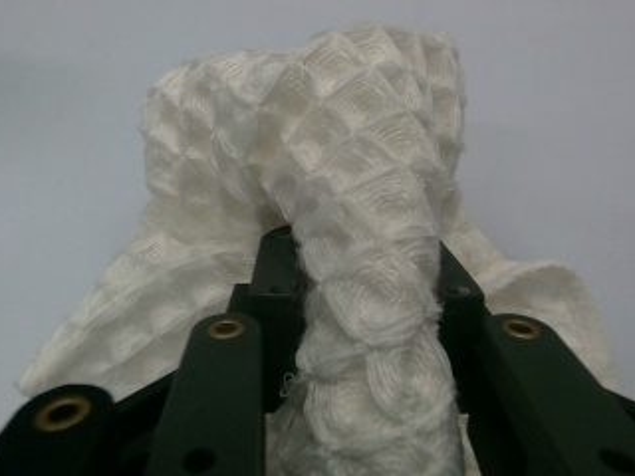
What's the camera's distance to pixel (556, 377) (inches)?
It's 2.4 inches away.
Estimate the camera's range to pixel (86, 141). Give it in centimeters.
Looks like 20.0 centimeters.
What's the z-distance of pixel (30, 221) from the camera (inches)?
Estimated at 7.0 inches.
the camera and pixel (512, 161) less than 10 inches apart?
Yes
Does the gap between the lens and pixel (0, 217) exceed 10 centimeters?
Yes
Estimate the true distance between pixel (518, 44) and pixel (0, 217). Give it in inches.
Roughly 9.8 inches.
